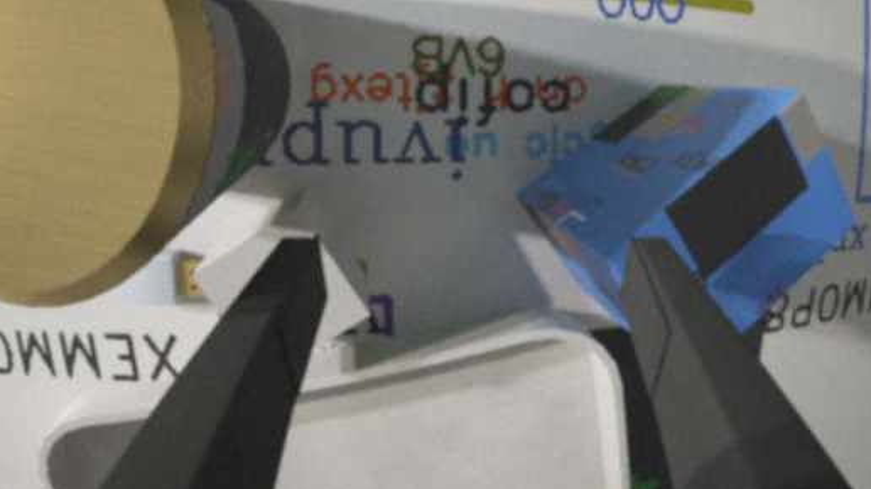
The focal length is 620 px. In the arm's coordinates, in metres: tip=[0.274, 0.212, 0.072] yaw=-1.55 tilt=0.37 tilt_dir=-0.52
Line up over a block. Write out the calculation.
Block: pixel (257, 245)
Where the gripper would land: (421, 190)
Offset right in the image: about -0.050 m
Offset up in the image: about -0.008 m
Image right, in the arm's axes = (cos(yaw), sin(yaw)) = (cos(-1.55), sin(-1.55)) = (0.021, -1.000)
Image up, in the arm's axes = (-sin(yaw), cos(yaw)) = (1.000, 0.021)
Move = offset right * image right + offset up * image up = -0.050 * (0.021, -1.000) + (-0.008) * (1.000, 0.021) = (-0.009, 0.050) m
New position = tip + move = (0.274, 0.212) + (-0.009, 0.050) = (0.265, 0.262) m
Length of the move = sqrt((-0.009)^2 + 0.050^2) = 0.051 m
Already lined up (within 0.02 m)? 0.051 >= 0.02, so no
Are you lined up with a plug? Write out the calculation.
Plug: pixel (164, 280)
Where the gripper would land: (421, 190)
Offset right in the image: about -0.089 m
Offset up in the image: about -0.026 m
Image right, in the arm's axes = (cos(yaw), sin(yaw)) = (cos(-1.55), sin(-1.55)) = (0.021, -1.000)
Image up, in the arm's axes = (-sin(yaw), cos(yaw)) = (1.000, 0.021)
Move = offset right * image right + offset up * image up = -0.089 * (0.021, -1.000) + (-0.026) * (1.000, 0.021) = (-0.028, 0.088) m
New position = tip + move = (0.274, 0.212) + (-0.028, 0.088) = (0.246, 0.300) m
Length of the move = sqrt((-0.028)^2 + 0.088^2) = 0.092 m
Lined up (within 0.02 m)? 0.092 >= 0.02, so no
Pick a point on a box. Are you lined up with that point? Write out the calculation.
Box: pixel (697, 193)
Where the gripper would land: (421, 190)
Offset right in the image: about 0.056 m
Offset up in the image: about 0.012 m
Image right, in the arm's axes = (cos(yaw), sin(yaw)) = (cos(-1.55), sin(-1.55)) = (0.021, -1.000)
Image up, in the arm's axes = (-sin(yaw), cos(yaw)) = (1.000, 0.021)
Move = offset right * image right + offset up * image up = 0.056 * (0.021, -1.000) + 0.012 * (1.000, 0.021) = (0.013, -0.056) m
New position = tip + move = (0.274, 0.212) + (0.013, -0.056) = (0.287, 0.156) m
Length of the move = sqrt(0.013^2 + (-0.056)^2) = 0.057 m
Lined up (within 0.02 m)? 0.057 >= 0.02, so no
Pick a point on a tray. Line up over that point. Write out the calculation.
Tray: pixel (417, 444)
Where the gripper would land: (421, 190)
Offset right in the image: about -0.003 m
Offset up in the image: about -0.098 m
Image right, in the arm's axes = (cos(yaw), sin(yaw)) = (cos(-1.55), sin(-1.55)) = (0.021, -1.000)
Image up, in the arm's axes = (-sin(yaw), cos(yaw)) = (1.000, 0.021)
Move = offset right * image right + offset up * image up = -0.003 * (0.021, -1.000) + (-0.098) * (1.000, 0.021) = (-0.098, 0.001) m
New position = tip + move = (0.274, 0.212) + (-0.098, 0.001) = (0.176, 0.213) m
Length of the move = sqrt((-0.098)^2 + 0.001^2) = 0.098 m
Already lined up (within 0.02 m)? 0.098 >= 0.02, so no
